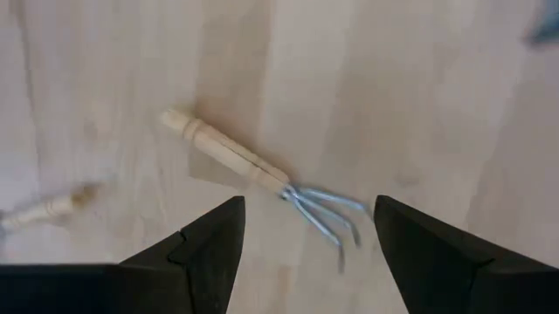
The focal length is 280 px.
* **the wooden-handled fork rake at (262, 174) from gripper fingertips:** 88 millimeters.
